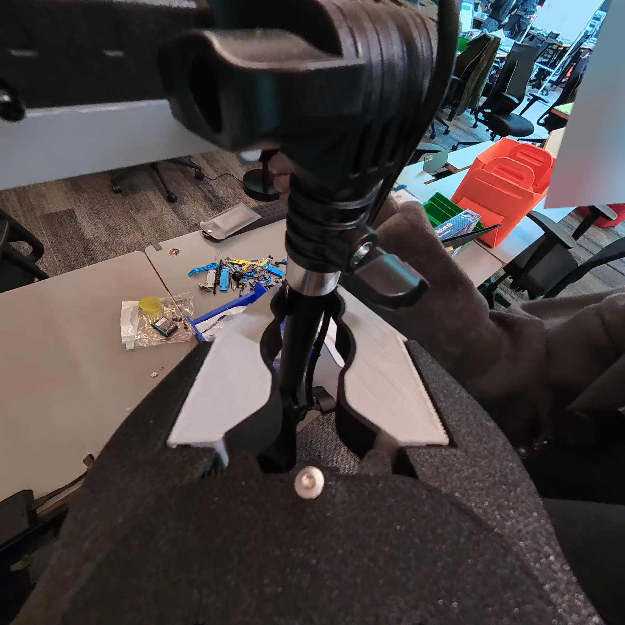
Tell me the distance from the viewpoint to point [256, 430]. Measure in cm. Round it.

7

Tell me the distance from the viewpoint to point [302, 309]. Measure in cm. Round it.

12

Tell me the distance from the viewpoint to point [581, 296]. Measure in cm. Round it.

36

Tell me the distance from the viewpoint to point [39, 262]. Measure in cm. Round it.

154

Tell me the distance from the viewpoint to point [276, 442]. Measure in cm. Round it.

28

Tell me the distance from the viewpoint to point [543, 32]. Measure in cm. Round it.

487

